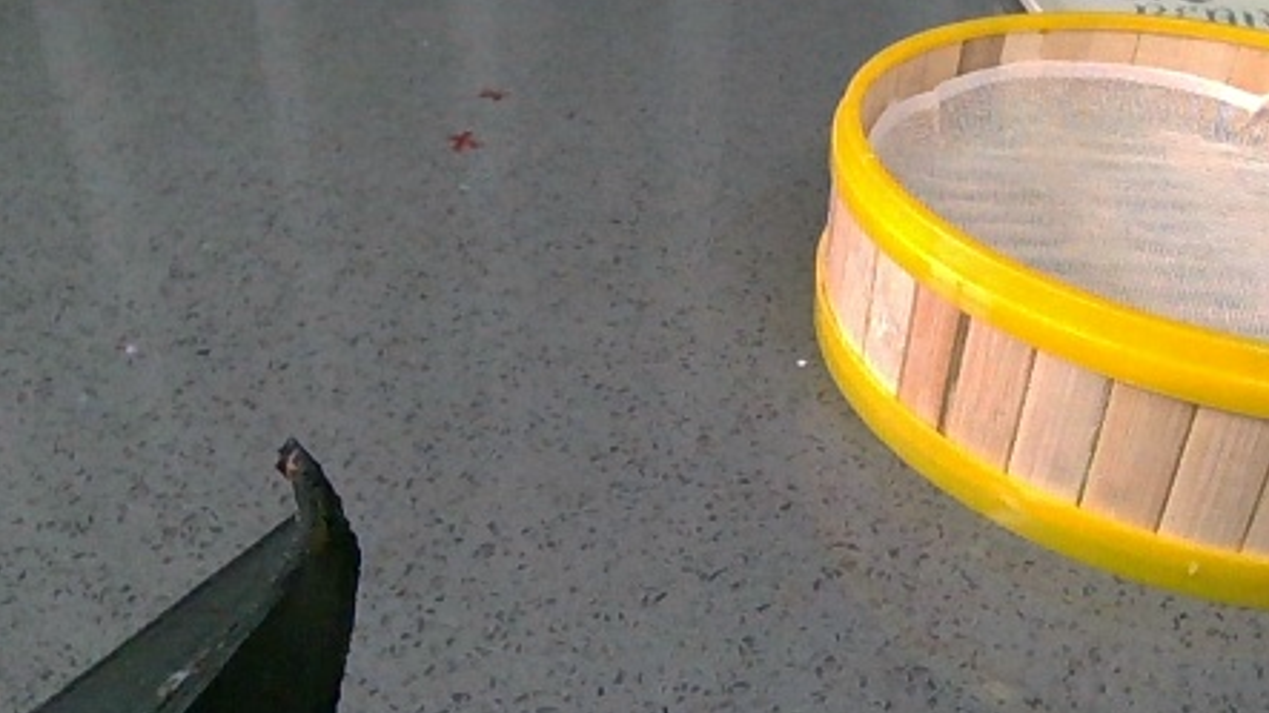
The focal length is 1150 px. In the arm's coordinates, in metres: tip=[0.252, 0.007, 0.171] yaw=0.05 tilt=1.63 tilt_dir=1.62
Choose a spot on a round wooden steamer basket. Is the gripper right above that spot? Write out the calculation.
Round wooden steamer basket: pixel (1238, 284)
Where the gripper would land: below the image
Offset right in the image ≈ 0.144 m
Offset up in the image ≈ 0.213 m
Image right, in the arm's axes = (cos(yaw), sin(yaw)) = (cos(0.05), sin(0.05)) = (0.999, 0.050)
Image up, in the arm's axes = (-sin(yaw), cos(yaw)) = (-0.050, 0.999)
Move = offset right × image right + offset up × image up = 0.144 × (0.999, 0.050) + 0.213 × (-0.050, 0.999) = (0.133, 0.220) m
Goal = tip + move = (0.252, 0.007) + (0.133, 0.220) = (0.385, 0.227) m
Length of the move = √(0.133² + 0.220²) = 0.257 m
Lined up (within 0.02 m)? 0.257 ≥ 0.02, so no
